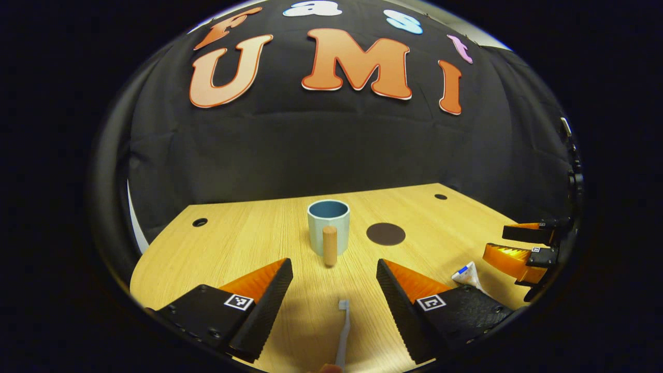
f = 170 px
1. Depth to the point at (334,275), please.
0.264 m.
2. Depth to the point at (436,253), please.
0.289 m.
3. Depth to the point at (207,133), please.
0.410 m.
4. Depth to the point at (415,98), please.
0.447 m.
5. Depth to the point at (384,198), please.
0.561 m.
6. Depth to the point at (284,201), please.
0.572 m.
